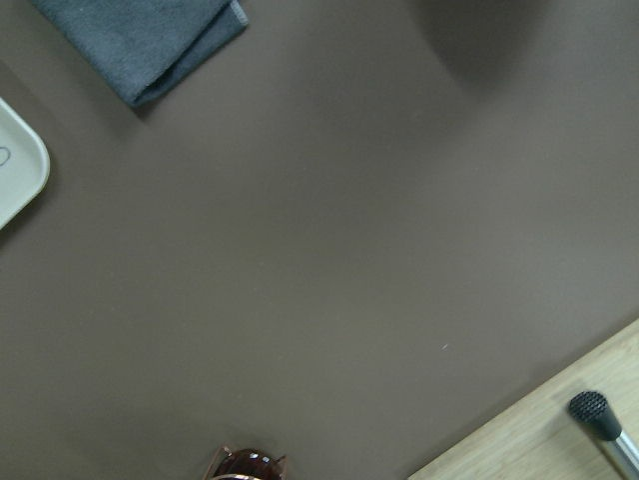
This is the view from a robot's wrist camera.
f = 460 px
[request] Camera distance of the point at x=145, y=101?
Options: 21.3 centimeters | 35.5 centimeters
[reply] 35.5 centimeters
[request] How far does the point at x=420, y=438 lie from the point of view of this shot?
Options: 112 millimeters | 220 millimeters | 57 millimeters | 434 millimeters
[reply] 434 millimeters
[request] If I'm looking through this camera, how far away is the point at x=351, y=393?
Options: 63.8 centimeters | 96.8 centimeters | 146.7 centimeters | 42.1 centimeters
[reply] 42.1 centimeters
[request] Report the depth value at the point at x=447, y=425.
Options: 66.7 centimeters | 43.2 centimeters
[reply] 43.2 centimeters
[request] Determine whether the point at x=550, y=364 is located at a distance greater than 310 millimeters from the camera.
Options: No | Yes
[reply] Yes
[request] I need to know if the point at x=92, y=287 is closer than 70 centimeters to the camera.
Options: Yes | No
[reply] Yes
